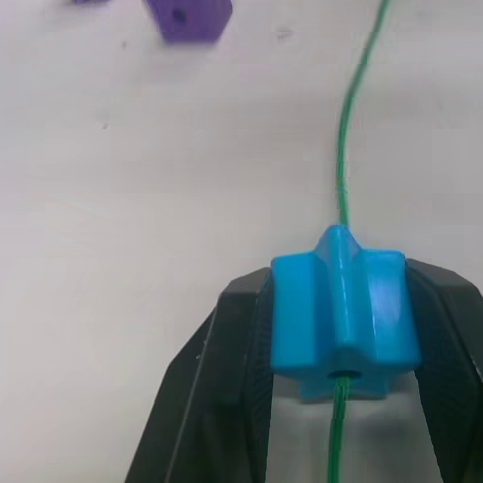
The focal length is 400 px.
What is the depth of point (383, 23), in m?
0.170
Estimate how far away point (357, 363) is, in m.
0.078
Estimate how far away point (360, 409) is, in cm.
9.4
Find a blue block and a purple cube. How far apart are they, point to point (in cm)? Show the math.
Blue block: pixel (341, 321), depth ~ 7.6 cm
Purple cube: pixel (185, 20), depth ~ 18.6 cm
Gap in the image plane ~ 13.4 cm
Depth gap = 18.6 - 7.6 = 11.0 cm
Straight-line distance = sqrt(gap in the image plane**2 + depth gap**2) = sqrt(13.4**2 + 11.0**2) = 17.3 cm
